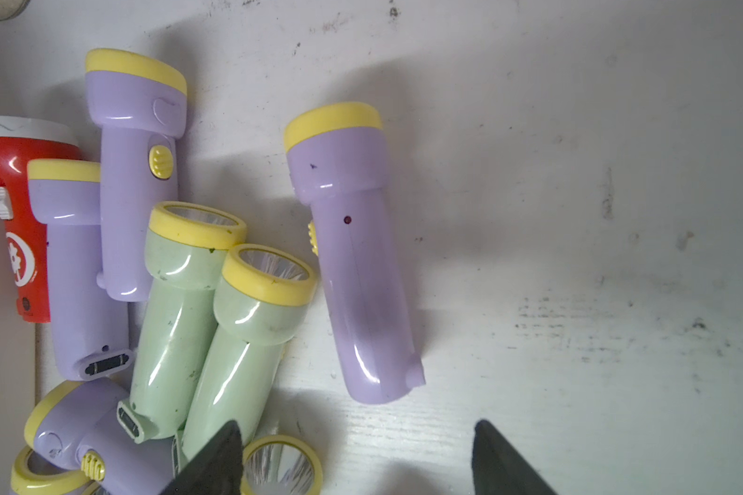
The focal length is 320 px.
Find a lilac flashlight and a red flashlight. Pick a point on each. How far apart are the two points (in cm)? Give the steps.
Lilac flashlight: at (337, 153), depth ≈ 12.6 cm
Red flashlight: at (4, 139), depth ≈ 17.8 cm
Difference across the image ≈ 19.2 cm
Depth difference = 17.8 − 12.6 = 5.2 cm
Distance = √(difference across the image² + depth difference²) = √(19.2² + 5.2²) = 19.9 cm
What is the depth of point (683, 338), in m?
0.134
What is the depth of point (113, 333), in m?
0.193
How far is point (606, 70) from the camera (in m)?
0.137
